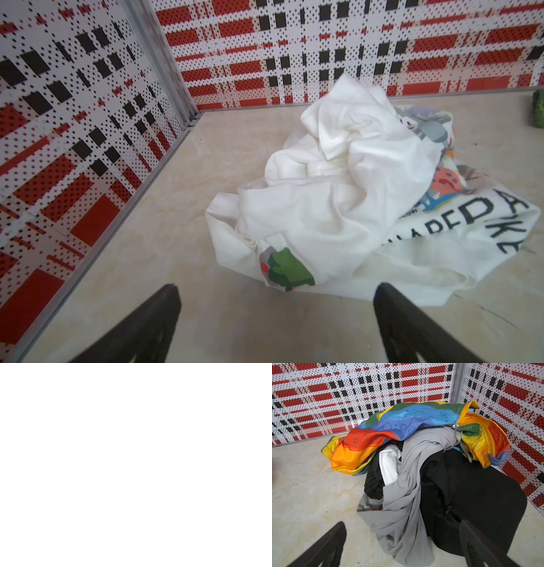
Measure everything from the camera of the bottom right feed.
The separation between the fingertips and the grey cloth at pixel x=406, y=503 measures 4.9 inches.
